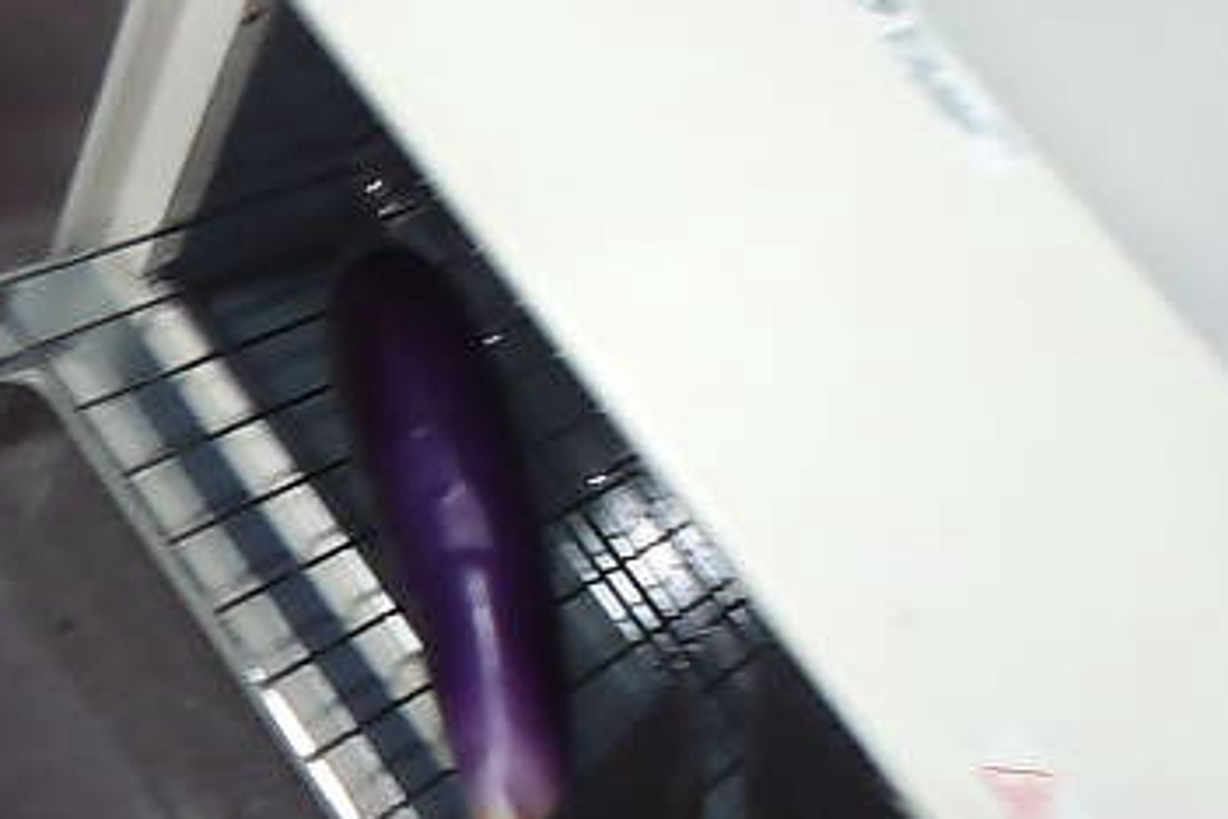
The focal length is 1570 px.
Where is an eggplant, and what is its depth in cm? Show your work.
Position in the image: (428, 418)
Edges: (390, 575), (541, 531)
Apparent span = √((541 - 390)² + (575 - 531)²) = 157 px
Actual span ≈ 4.4 cm
Depth = focal length · actual span / apparent span = 1570 · 4.4 / 157 = 44.0 cm
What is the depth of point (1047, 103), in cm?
78.3
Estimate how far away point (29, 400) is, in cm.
51.0
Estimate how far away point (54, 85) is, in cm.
58.7
